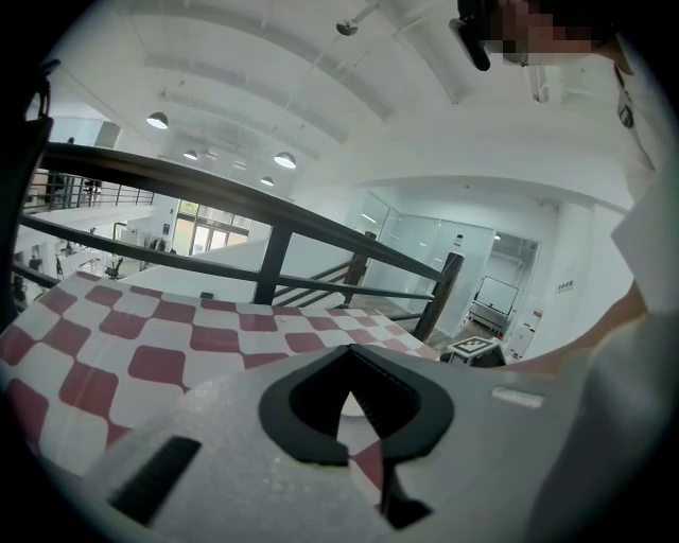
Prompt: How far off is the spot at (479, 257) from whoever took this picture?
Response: 2.92m from the camera.

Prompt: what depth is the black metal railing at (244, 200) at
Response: Depth: 0.38m.

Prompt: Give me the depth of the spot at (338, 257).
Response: About 2.61m from the camera.

